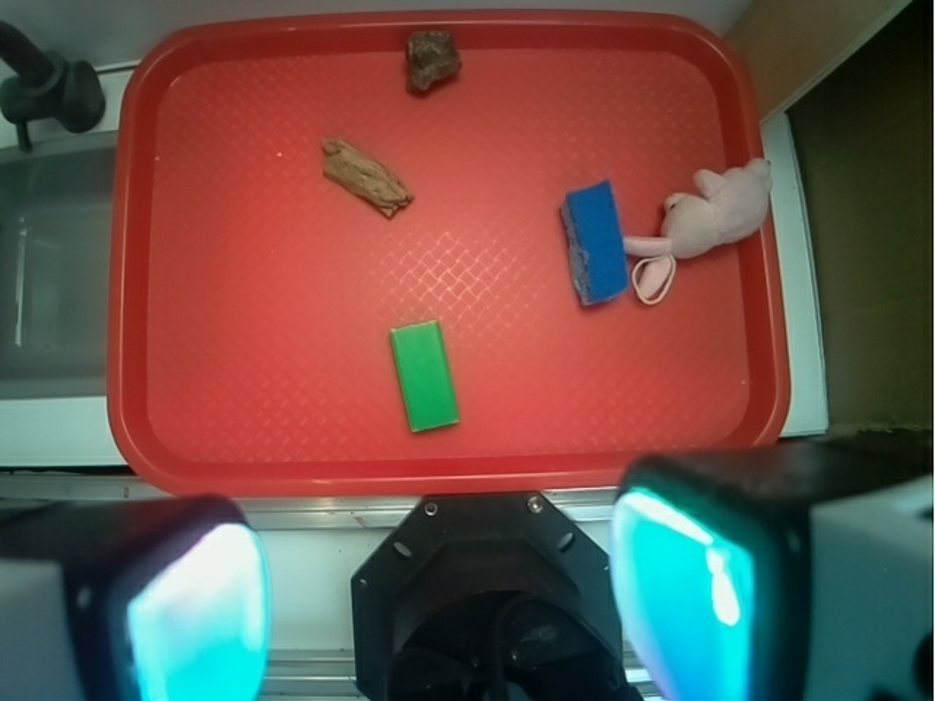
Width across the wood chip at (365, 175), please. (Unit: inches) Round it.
It measures about 1 inch.
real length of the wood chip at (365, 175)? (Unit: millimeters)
64 millimeters.
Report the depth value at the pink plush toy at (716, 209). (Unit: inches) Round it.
11 inches from the camera.
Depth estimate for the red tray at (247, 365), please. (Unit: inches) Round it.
Estimated at 11 inches.
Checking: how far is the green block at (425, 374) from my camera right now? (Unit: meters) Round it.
The camera is 0.29 meters from the green block at (425, 374).
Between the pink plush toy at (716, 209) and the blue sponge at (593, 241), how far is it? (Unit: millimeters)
~77 millimeters
